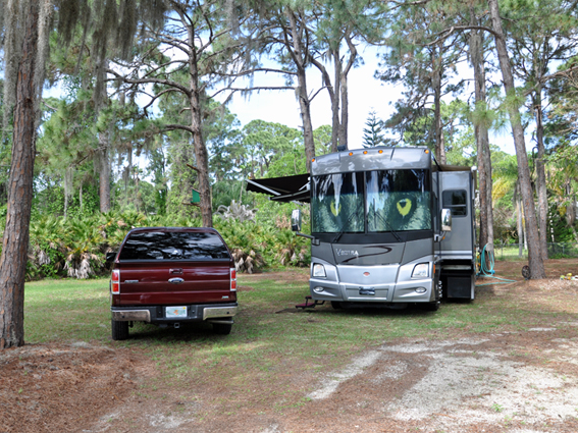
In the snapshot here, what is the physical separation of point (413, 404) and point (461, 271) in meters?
7.59

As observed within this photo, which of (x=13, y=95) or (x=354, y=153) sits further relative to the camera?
(x=354, y=153)

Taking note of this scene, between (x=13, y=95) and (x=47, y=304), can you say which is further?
(x=47, y=304)

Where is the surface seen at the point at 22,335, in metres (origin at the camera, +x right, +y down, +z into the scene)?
(-3.51, 1.57, 6.44)

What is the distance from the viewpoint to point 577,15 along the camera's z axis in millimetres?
16501

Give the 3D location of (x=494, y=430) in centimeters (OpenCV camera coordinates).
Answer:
(162, 169, 389)

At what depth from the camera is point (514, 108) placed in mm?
12700

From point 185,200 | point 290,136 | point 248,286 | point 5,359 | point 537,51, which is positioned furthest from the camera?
point 290,136

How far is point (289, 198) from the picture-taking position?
14.1 m

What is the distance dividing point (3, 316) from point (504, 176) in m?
37.6

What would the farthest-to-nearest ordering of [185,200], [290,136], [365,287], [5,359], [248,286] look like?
[290,136] → [185,200] → [248,286] → [365,287] → [5,359]

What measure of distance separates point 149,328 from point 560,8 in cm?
1543

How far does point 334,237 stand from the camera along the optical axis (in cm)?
972

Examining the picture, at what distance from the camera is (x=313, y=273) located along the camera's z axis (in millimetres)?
9928

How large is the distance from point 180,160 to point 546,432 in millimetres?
39129

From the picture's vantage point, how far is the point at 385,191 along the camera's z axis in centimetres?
963

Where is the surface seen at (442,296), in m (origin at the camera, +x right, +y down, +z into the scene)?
(3.75, 1.96, 12.00)

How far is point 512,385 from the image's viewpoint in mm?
5062

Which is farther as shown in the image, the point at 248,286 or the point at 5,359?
the point at 248,286

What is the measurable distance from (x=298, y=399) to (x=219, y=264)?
9.19ft

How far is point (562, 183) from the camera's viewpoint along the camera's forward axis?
3246 centimetres

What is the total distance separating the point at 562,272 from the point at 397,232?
1264 centimetres

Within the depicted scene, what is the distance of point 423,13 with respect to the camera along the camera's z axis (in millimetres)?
17885
